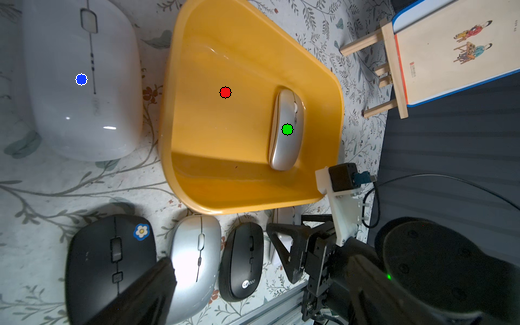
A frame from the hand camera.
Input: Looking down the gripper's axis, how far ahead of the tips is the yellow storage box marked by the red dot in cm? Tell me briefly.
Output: 15.5 cm forward.
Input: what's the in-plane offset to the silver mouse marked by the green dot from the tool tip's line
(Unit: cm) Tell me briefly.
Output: 3.8 cm right and 1.3 cm up should do it.
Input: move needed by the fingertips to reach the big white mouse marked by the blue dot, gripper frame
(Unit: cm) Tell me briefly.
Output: About 11.0 cm left, 8.0 cm up and 6.0 cm forward.
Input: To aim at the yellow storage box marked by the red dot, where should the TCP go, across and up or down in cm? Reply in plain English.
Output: Needs 3.8 cm left and 6.0 cm up to point at the yellow storage box marked by the red dot.
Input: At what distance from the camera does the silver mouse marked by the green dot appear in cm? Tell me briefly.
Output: Looks like 24.9 cm.
